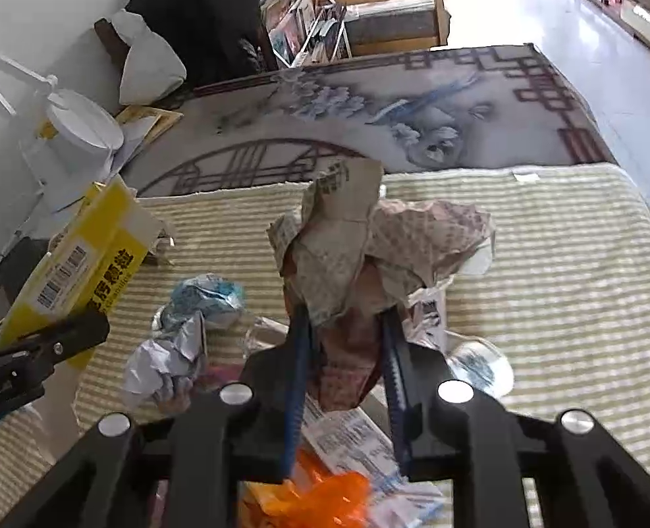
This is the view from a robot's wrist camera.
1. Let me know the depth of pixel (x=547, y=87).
478 mm from the camera.
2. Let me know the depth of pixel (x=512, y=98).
478 mm from the camera.
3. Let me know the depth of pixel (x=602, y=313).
267 mm from the camera.
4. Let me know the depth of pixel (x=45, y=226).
553 mm from the camera.
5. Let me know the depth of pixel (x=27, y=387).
122 mm from the camera.
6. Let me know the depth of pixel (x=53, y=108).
507 mm from the camera.
